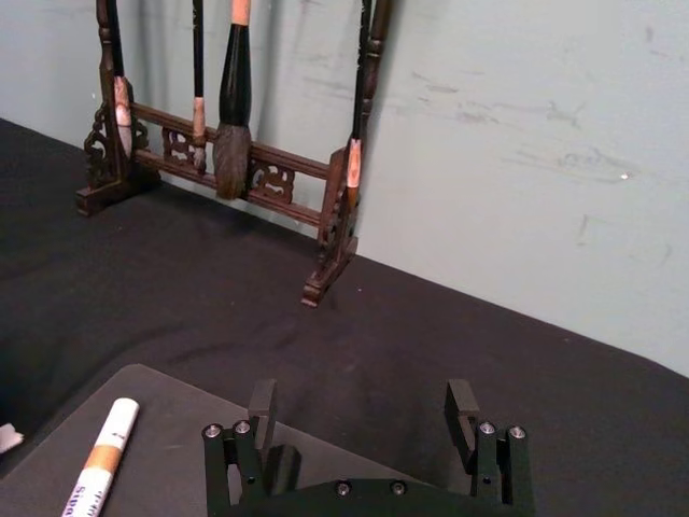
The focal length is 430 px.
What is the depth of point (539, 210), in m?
0.345
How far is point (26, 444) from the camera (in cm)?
23.1
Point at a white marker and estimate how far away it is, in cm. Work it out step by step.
Location: (89, 492)
Edges: (90, 454), (116, 466)
Span in pixels = √((116 − 90)² + (466 − 454)²) = 29 px
Real span ≈ 1.5 cm
Distance = focal length × real span / span in pixels = 430 × 1.5 / 29 = 22.2 cm
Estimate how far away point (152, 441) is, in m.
0.242
